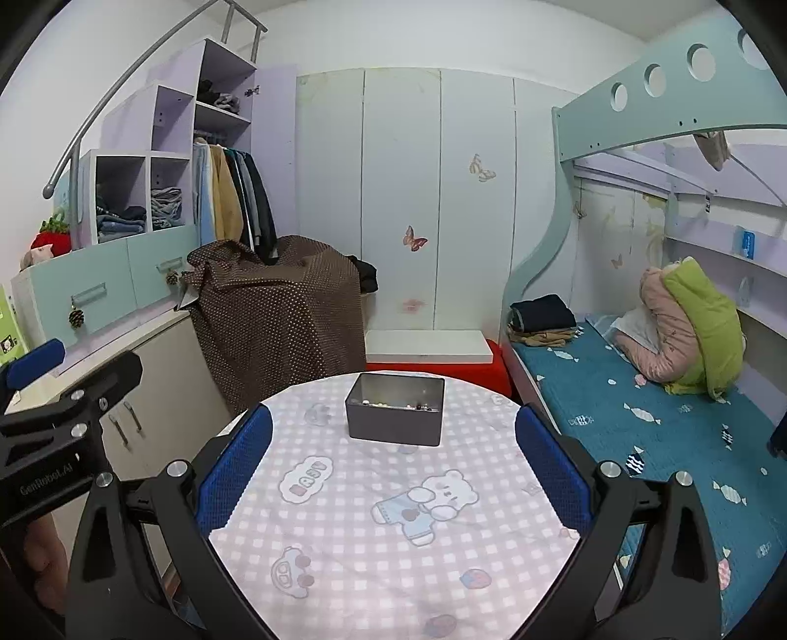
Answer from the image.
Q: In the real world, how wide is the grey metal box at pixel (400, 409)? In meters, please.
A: 0.141
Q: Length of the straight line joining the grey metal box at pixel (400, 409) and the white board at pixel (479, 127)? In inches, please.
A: 57.7
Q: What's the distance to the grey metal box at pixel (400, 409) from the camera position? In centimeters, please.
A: 41.7
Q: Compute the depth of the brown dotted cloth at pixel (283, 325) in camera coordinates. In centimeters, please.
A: 87.4
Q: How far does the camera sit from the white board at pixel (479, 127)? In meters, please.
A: 1.273
